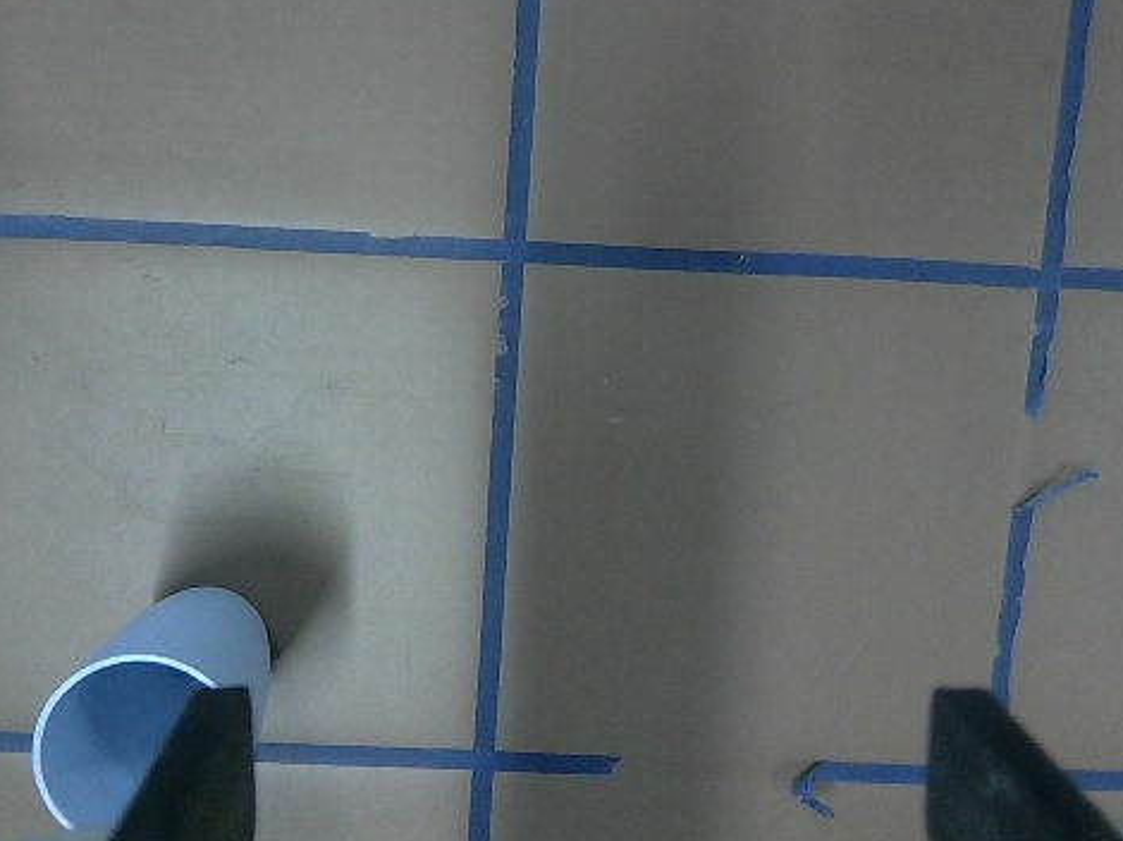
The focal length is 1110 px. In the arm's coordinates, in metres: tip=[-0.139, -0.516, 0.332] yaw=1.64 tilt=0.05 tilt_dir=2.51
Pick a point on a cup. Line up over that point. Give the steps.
Cup: at (103, 725)
Going straight down, the gripper lands at: (506, 389)
Offset right in the picture ≈ -0.165 m
Offset up in the picture ≈ -0.124 m
Picture right, in the arm's axes = (cos(yaw), sin(yaw)) = (cos(1.64), sin(1.64)) = (-0.069, 0.998)
Picture up, in the arm's axes = (-sin(yaw), cos(yaw)) = (-0.998, -0.069)
Move = offset right * picture right + offset up * picture up = -0.165 * (-0.069, 0.998) + (-0.124) * (-0.998, -0.069) = (0.135, -0.156) m
Goal = tip + move = (-0.139, -0.516) + (0.135, -0.156) = (-0.004, -0.672) m
Length of the move = sqrt(0.135^2 + (-0.156)^2) = 0.206 m
Lined up already (within 0.02 m)? 0.206 >= 0.02, so no
